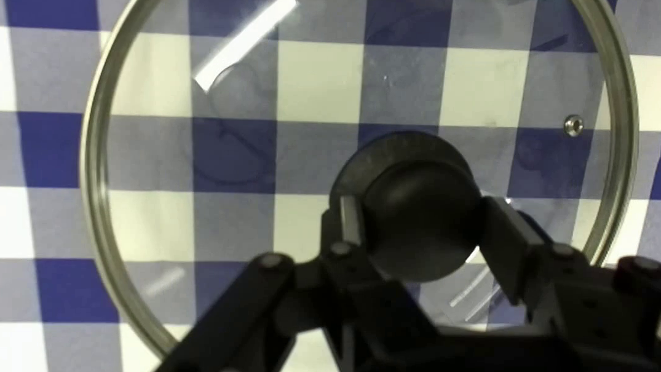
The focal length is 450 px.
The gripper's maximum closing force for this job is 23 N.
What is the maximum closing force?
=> The maximum closing force is 23 N.
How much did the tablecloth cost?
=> The photo can't show what the tablecloth cost.
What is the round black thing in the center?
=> A knob
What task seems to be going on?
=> Grasping a lid by its knob
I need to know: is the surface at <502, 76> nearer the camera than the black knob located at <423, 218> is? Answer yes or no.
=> No
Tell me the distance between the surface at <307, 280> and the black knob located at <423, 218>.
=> About 0.056 metres
